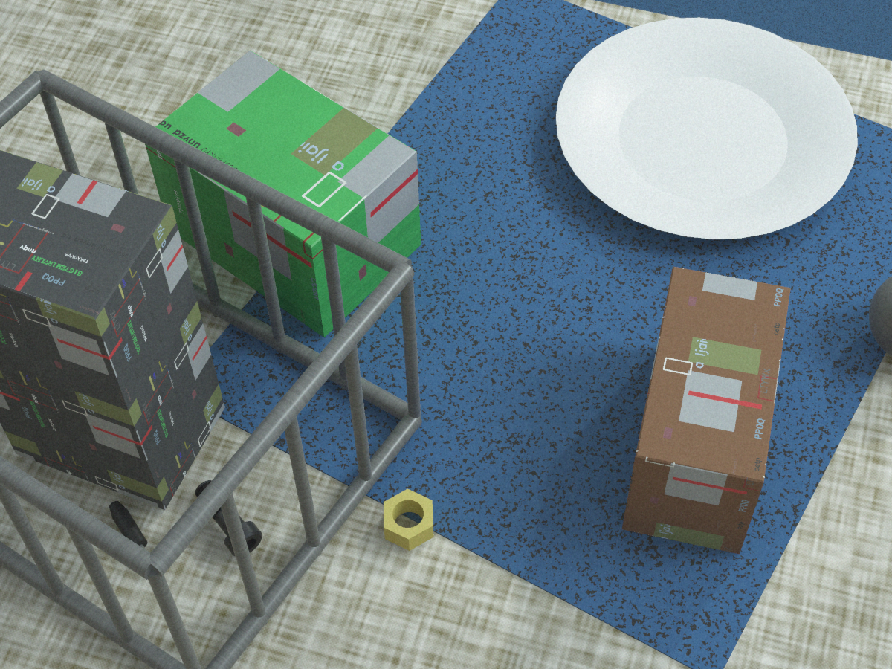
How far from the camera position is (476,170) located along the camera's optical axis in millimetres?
912

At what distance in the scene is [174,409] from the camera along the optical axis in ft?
2.450

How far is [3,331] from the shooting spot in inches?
26.77

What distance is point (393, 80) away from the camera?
95.9 cm

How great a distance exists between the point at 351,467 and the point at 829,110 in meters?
0.383

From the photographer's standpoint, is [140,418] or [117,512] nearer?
[140,418]

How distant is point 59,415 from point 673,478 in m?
0.308

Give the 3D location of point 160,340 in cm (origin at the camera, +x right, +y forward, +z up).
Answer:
(-13.8, 70.4, -0.3)

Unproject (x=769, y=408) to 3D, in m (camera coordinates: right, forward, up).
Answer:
(0.160, 0.718, -0.036)

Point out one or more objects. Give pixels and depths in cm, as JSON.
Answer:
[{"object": "plug", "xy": [127, 524], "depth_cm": 76.4}, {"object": "nut", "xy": [405, 505], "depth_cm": 76.9}]

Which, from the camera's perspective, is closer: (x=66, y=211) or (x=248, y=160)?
(x=66, y=211)

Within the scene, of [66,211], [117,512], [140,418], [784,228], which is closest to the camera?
[66,211]

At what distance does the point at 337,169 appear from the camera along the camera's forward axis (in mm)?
801

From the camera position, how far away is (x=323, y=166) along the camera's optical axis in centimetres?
80.3

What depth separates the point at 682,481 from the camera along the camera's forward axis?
0.712 m

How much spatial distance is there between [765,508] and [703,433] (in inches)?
3.50

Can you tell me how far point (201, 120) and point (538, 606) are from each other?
0.329 m

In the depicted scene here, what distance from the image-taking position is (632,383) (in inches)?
32.29
